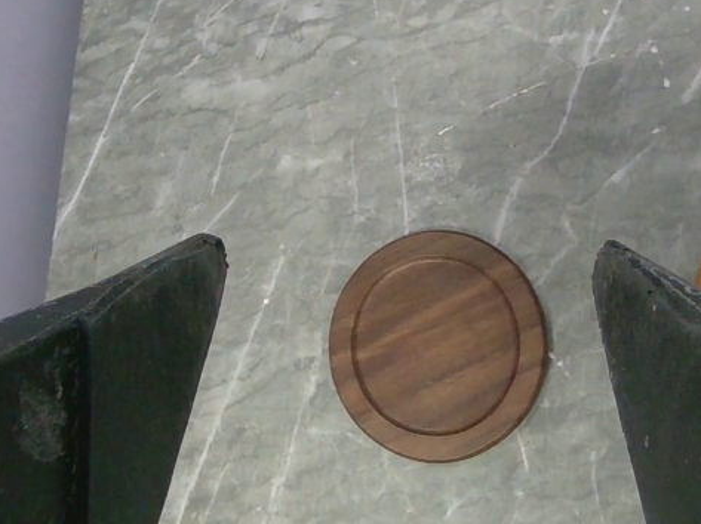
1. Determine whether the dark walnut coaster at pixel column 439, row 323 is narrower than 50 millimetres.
Nope.
